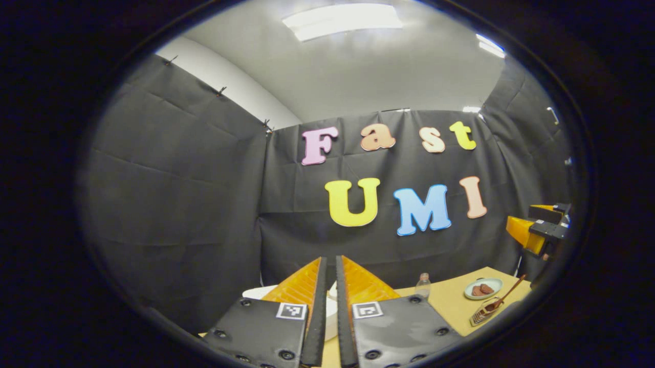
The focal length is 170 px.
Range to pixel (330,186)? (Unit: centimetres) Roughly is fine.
I'd estimate 108 cm.
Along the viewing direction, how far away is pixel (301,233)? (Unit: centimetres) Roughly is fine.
103 cm.
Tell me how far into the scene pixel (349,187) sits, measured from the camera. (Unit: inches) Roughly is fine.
Roughly 41 in.
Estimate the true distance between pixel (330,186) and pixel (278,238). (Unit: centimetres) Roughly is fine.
It's about 56 cm.
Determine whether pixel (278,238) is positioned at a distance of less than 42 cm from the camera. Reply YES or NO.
NO
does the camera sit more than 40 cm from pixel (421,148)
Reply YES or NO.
YES
